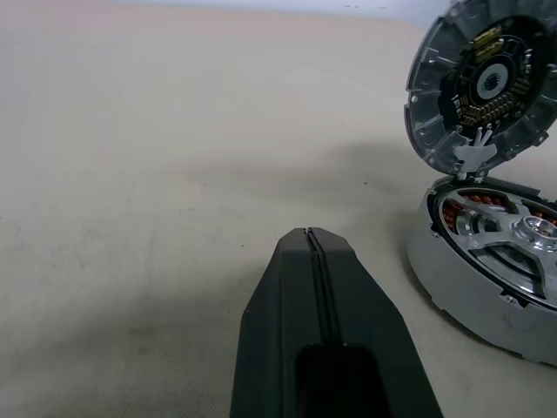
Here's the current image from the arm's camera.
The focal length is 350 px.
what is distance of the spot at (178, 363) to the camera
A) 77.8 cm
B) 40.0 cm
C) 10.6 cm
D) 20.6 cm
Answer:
C
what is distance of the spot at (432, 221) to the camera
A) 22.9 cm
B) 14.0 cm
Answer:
B
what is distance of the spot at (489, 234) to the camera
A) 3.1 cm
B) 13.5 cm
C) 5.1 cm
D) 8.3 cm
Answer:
B
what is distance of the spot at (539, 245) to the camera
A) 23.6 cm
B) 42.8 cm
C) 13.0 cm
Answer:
C
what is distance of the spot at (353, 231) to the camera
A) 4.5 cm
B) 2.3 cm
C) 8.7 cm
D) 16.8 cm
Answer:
D
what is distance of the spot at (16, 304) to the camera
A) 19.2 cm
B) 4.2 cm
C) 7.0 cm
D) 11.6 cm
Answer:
D
